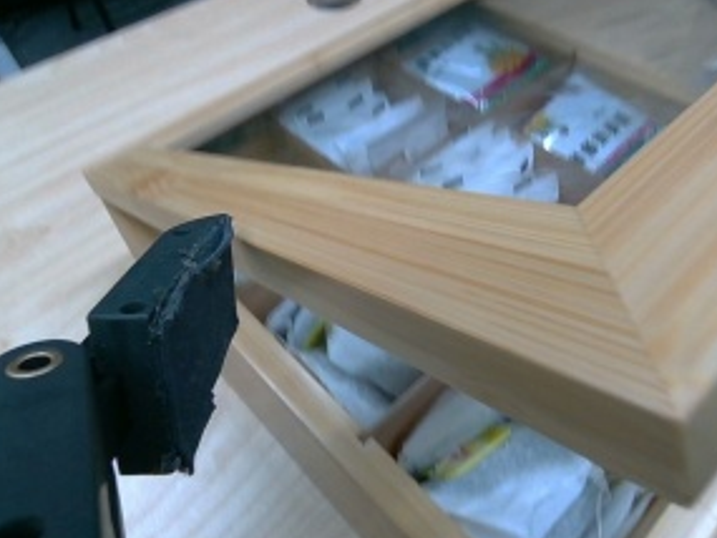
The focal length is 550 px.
distance to the surface at [328, 74] minus distance to the surface at [290, 330] ... 3.2 inches
the surface at [237, 333] camera range ... 7.0 inches
the surface at [11, 423]/the surface at [516, 71] farther from lens ... The surface at [516, 71]
lens-to-surface at [18, 104] distance ... 15.6 inches
the surface at [69, 431] distance from lens ... 2.4 inches
